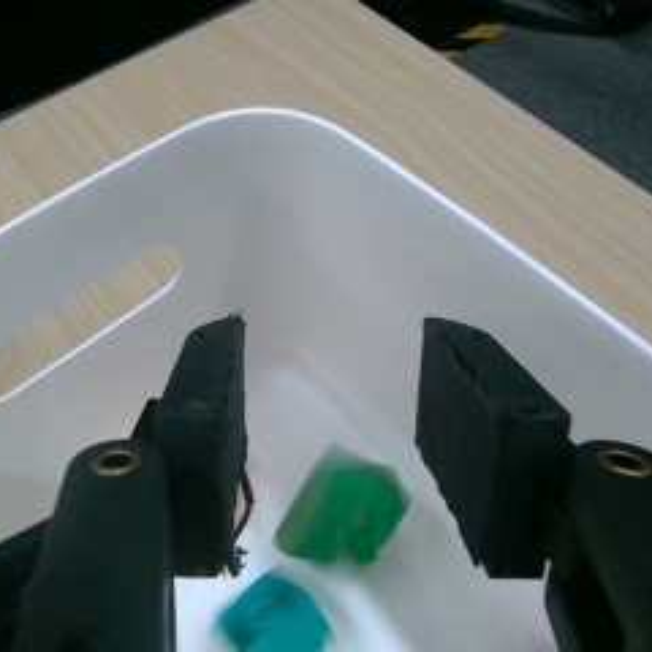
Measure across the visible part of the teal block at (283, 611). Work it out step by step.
Actual size ≈ 3.8 cm
Edge pixels: (224, 611), (321, 611)
Size in pixels = 321 - 224 = 97 px
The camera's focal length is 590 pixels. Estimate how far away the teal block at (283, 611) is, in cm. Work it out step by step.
Depth = focal length · actual size / size in pixels = 590 · 3.8 / 97 = 23.1 cm
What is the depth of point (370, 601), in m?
0.237
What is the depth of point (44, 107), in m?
0.403
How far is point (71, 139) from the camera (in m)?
0.386
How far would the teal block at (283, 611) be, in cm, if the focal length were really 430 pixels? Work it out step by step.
Depth = focal length · actual size / size in pixels = 430 · 3.8 / 97 = 16.8 cm
